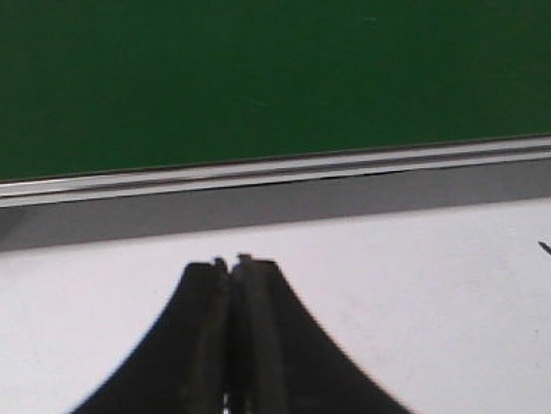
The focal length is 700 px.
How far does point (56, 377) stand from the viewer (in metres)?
0.330

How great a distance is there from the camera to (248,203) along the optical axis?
386mm

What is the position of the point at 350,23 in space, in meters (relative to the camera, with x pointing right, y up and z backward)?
(0.039, 0.095, -0.362)

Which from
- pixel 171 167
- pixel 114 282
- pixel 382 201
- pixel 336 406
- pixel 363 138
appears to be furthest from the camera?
pixel 382 201

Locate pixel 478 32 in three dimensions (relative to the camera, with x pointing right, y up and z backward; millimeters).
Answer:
(106, 91, -369)

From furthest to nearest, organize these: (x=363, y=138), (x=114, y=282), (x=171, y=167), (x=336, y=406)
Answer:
(x=114, y=282), (x=363, y=138), (x=171, y=167), (x=336, y=406)

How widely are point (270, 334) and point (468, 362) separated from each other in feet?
0.965

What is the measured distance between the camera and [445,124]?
33.9 cm

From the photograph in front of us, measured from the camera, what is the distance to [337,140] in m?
0.327

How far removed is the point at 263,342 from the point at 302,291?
0.282 meters

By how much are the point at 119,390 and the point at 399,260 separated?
317 millimetres

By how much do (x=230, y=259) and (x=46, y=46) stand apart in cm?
14.2

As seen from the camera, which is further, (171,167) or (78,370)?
(78,370)

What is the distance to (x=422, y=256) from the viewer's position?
15.18 inches

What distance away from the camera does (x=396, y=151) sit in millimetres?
332

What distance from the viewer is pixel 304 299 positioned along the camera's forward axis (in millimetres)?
364

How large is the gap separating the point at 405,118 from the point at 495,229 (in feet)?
0.331

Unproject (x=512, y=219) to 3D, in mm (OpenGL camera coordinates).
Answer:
(131, -6, -404)

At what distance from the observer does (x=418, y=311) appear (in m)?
0.371

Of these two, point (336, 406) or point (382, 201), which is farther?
point (382, 201)

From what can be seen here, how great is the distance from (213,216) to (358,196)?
83 mm

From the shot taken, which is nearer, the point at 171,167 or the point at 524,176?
the point at 171,167

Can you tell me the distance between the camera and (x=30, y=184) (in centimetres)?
29.9
